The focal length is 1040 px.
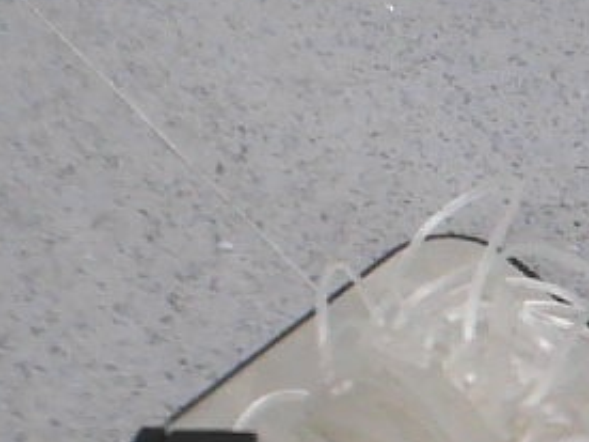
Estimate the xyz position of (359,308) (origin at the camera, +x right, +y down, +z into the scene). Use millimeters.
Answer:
(15, 20, 242)

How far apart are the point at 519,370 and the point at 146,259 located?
124 millimetres

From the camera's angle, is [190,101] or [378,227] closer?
[378,227]

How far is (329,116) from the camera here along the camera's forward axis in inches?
13.16

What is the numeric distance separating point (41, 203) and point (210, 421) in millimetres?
120

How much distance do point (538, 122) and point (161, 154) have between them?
11.7 centimetres

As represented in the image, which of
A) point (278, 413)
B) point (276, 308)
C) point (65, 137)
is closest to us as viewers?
point (278, 413)

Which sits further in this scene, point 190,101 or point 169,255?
point 190,101

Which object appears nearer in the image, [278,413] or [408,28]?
[278,413]

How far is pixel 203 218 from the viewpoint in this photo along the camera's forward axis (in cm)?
31.2

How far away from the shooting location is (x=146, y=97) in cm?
34.8

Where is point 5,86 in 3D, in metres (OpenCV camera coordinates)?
(-0.092, -0.043, 0.359)

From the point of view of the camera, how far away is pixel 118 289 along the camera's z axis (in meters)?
0.30

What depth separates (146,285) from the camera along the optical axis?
11.78 inches

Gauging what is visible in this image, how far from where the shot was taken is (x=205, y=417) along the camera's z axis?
0.749 ft

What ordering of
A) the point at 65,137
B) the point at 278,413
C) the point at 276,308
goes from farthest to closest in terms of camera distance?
1. the point at 65,137
2. the point at 276,308
3. the point at 278,413

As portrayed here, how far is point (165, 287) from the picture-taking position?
29.8cm

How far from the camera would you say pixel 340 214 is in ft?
1.01

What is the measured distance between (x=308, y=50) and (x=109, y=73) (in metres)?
0.07

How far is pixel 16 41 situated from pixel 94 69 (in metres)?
0.03

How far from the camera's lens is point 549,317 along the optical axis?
232 millimetres

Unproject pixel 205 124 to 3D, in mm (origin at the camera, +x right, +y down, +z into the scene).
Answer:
(-27, -30, 337)

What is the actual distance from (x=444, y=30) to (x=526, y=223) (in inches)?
3.40
